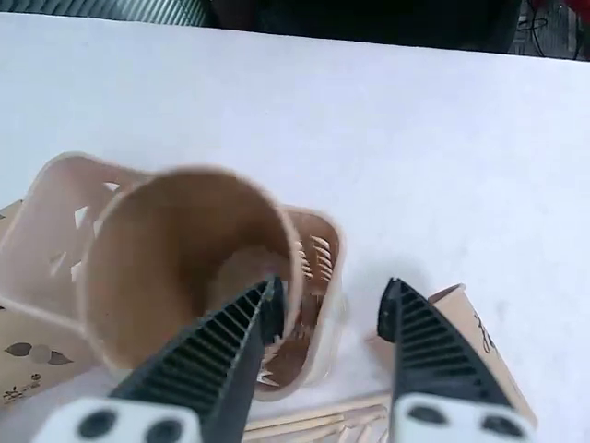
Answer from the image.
point (17,245) vs point (445,104) closest - Point (17,245).
point (501,336) depth (from camera) - 29 cm.
dist point (17,245) to point (501,336) - 30 cm.
point (146,161)/point (155,371) closer to camera - Point (155,371).
point (198,369) z distance from camera - 9 cm.
point (494,388) depth from viewpoint - 8 cm.
